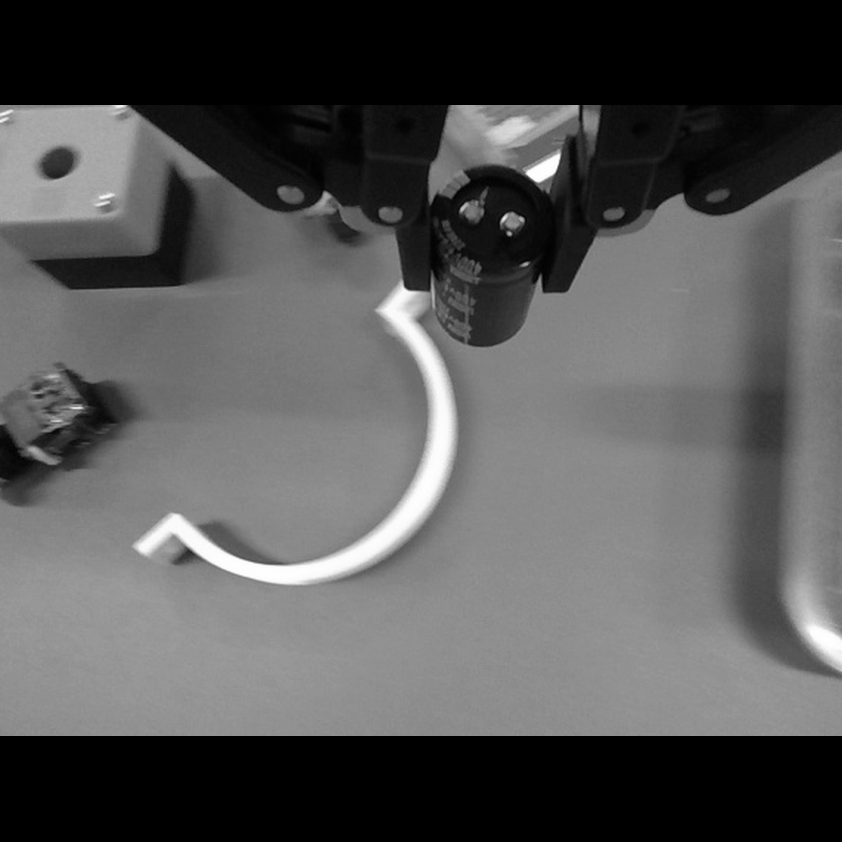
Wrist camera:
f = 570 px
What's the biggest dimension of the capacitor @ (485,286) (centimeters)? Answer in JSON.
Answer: {"value_cm": 5.1}
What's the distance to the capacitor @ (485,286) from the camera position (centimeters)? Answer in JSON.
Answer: {"value_cm": 14.2}
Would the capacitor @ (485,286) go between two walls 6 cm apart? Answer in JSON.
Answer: {"value": true}
